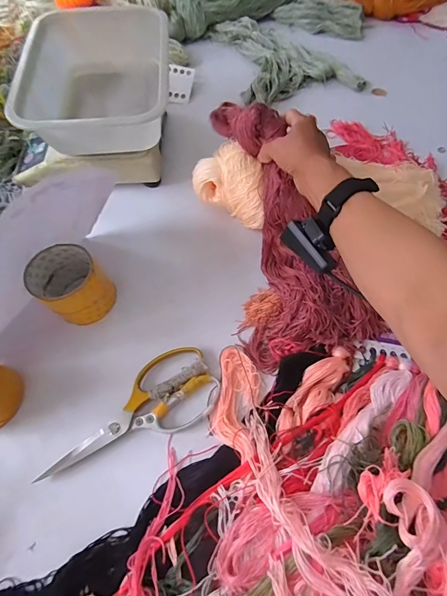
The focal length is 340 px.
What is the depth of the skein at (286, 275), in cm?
47.0
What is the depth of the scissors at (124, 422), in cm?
40.5
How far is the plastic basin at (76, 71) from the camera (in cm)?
52.7
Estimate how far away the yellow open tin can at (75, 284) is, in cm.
44.8
